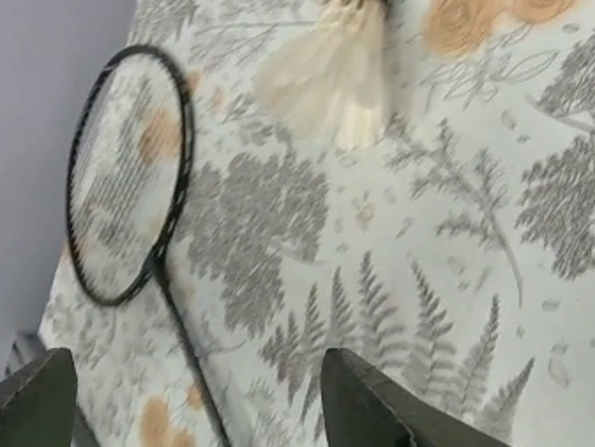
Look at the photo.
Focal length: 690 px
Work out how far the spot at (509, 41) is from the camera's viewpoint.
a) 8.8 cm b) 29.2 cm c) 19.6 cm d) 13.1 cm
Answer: b) 29.2 cm
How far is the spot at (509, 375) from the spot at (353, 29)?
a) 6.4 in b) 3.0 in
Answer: a) 6.4 in
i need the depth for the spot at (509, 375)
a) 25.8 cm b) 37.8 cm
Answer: a) 25.8 cm
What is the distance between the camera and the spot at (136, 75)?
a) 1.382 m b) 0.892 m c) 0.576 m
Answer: c) 0.576 m
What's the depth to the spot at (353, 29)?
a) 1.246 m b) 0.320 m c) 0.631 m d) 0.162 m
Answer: b) 0.320 m
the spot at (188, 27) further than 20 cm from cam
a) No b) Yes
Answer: b) Yes
